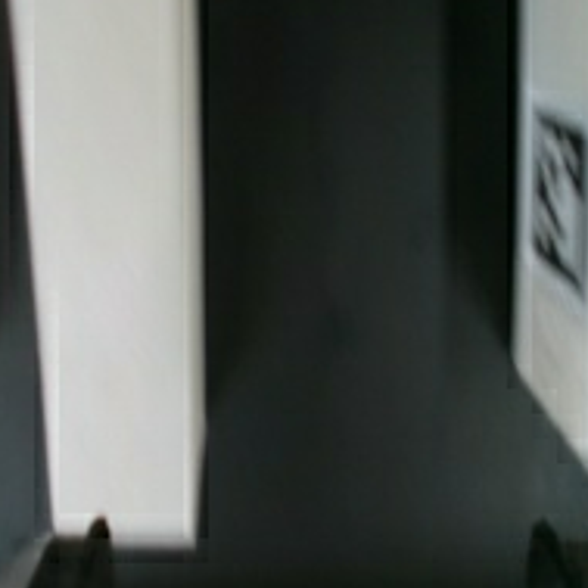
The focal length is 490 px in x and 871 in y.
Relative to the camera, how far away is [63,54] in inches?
3.73

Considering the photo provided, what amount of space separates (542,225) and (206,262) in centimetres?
8.7

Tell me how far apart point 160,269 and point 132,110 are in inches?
0.74

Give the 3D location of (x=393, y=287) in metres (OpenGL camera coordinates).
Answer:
(0.028, 0.001, -0.138)

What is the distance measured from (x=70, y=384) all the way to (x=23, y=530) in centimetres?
5.6

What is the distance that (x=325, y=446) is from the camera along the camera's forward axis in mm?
145

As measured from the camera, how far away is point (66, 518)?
0.364 feet

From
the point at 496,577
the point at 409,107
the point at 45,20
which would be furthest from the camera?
the point at 496,577

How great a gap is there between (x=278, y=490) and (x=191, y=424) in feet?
0.145

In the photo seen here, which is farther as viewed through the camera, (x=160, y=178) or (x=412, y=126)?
(x=412, y=126)

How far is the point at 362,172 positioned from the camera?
132mm

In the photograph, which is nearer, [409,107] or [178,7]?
[178,7]

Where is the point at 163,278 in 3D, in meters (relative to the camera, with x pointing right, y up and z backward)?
(-0.027, 0.002, -0.103)

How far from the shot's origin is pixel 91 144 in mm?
98

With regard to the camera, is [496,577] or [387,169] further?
[496,577]

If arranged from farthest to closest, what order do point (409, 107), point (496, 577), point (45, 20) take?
point (496, 577), point (409, 107), point (45, 20)

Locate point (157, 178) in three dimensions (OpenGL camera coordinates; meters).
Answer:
(-0.028, 0.013, -0.099)

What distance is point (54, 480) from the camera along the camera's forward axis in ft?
0.359

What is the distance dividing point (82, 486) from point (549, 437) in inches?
5.15

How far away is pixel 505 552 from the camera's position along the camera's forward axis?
155mm

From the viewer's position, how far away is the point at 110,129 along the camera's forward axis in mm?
97

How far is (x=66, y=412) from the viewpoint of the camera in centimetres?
10.7
